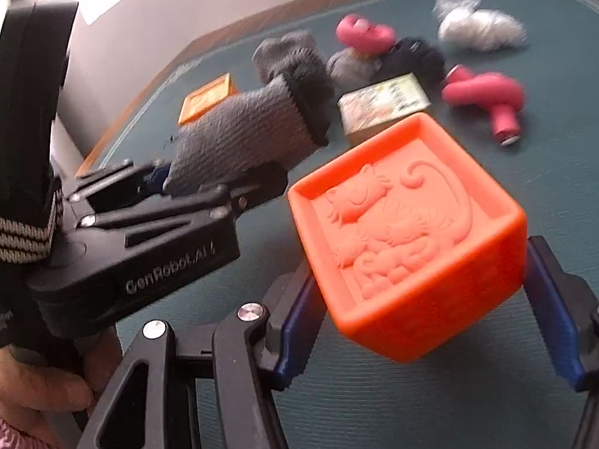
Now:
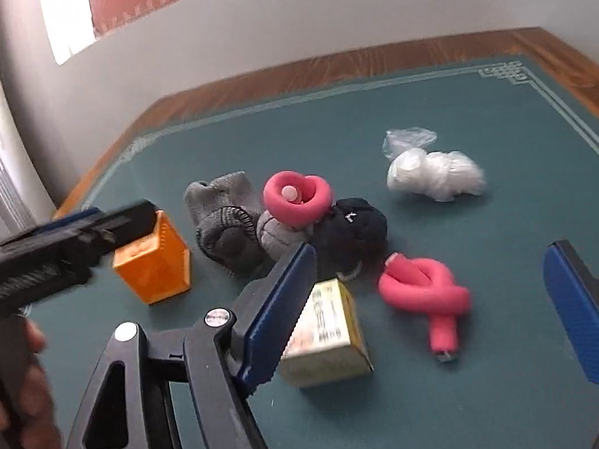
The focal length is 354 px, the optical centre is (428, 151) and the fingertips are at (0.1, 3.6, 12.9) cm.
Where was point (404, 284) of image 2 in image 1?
[467, 81]
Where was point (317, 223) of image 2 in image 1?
[384, 57]
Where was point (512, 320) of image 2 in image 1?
[562, 120]
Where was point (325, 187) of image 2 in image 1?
[388, 31]
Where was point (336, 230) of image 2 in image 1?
[401, 58]
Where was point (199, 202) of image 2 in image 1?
[269, 57]
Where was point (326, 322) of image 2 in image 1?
[405, 98]
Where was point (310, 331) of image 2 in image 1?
[390, 106]
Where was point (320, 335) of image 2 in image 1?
[400, 107]
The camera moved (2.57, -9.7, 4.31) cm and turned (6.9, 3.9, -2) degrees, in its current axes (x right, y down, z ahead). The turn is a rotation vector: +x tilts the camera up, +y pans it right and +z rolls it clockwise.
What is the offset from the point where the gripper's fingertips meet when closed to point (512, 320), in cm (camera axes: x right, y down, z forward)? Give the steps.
In image 1: (562, 120)
Lens distortion: too large to triangulate
Depth by eye: about 20.1 cm
Right of the camera: about 5.4 cm
Down from the camera: about 10.8 cm
Offset = (right, down, depth) - fingertips = (5.4, 10.8, 20.1) - (0.1, 3.6, 12.9) = (5.3, 7.2, 7.2) cm
Would closing now pinch that exact spot? no
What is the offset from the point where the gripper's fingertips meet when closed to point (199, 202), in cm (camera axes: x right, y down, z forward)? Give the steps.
In image 1: (269, 57)
Lens distortion: too large to triangulate
Depth by eye: about 24.0 cm
Right of the camera: about -18.5 cm
Down from the camera: about 4.2 cm
Offset = (right, down, depth) - fingertips = (-18.5, 4.2, 24.0) - (0.1, 3.6, 12.9) = (-18.6, 0.6, 11.1) cm
Would closing now pinch that exact spot? no
